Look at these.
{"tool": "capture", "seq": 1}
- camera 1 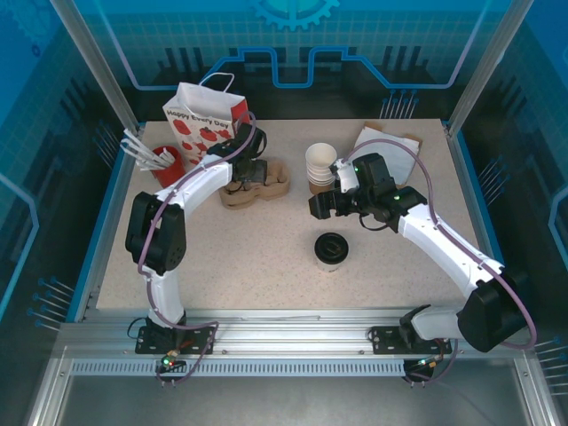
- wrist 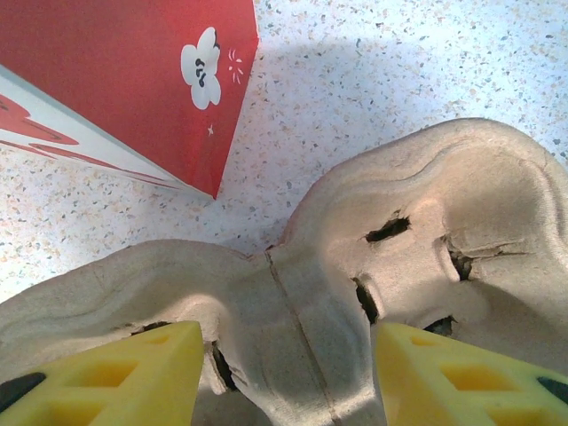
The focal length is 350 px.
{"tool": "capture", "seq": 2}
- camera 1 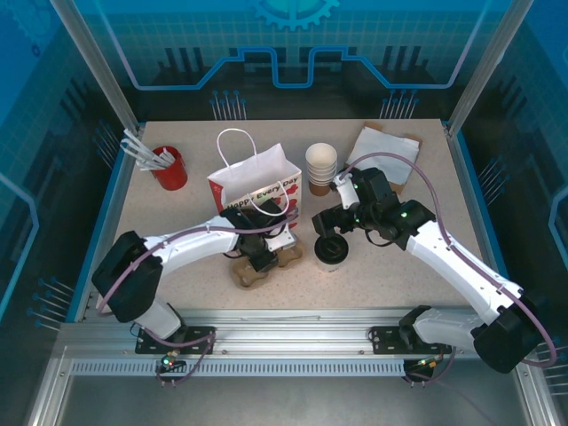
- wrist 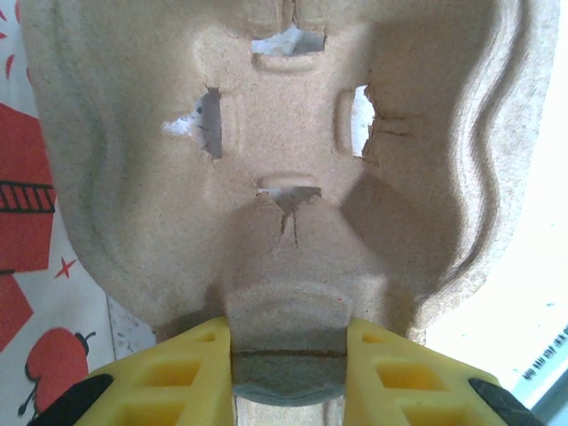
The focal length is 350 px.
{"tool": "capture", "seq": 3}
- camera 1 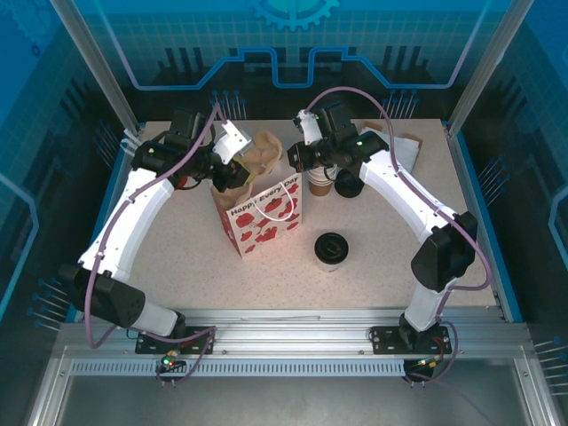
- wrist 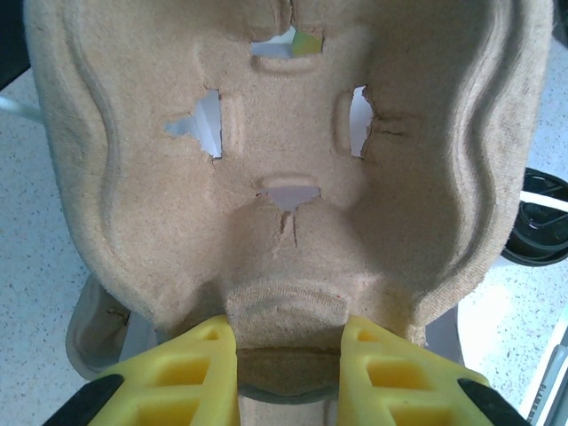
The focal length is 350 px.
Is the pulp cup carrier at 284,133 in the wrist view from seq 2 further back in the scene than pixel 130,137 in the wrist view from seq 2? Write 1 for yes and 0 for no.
1
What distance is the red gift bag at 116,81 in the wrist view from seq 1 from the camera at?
The camera is separated from the red gift bag at 116,81 in the wrist view from seq 1 by 9 cm.
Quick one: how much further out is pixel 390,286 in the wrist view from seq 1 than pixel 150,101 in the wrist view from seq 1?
Along the depth axis, pixel 390,286 in the wrist view from seq 1 lies beyond pixel 150,101 in the wrist view from seq 1 by 4 cm.
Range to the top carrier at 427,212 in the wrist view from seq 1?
The top carrier at 427,212 in the wrist view from seq 1 appears at a camera distance of 15 cm.
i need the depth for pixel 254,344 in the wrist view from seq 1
Pixel 254,344 in the wrist view from seq 1 is at a depth of 11 cm.
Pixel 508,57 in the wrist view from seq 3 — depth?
From where the picture was taken, pixel 508,57 in the wrist view from seq 3 is about 6 cm away.
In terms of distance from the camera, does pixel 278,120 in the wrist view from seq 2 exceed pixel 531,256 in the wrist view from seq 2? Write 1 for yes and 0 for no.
0
